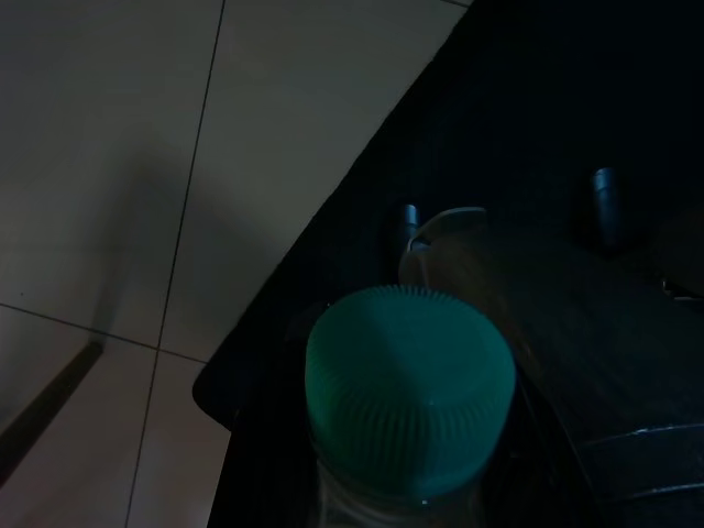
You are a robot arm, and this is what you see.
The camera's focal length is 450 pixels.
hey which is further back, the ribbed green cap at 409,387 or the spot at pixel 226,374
The spot at pixel 226,374 sits farther back.
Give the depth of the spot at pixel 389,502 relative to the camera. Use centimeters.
6.4cm.
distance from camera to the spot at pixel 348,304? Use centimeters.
It's about 7.3cm away.
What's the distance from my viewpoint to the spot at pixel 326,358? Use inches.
2.6in, roughly.
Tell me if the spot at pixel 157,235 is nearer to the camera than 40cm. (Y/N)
N
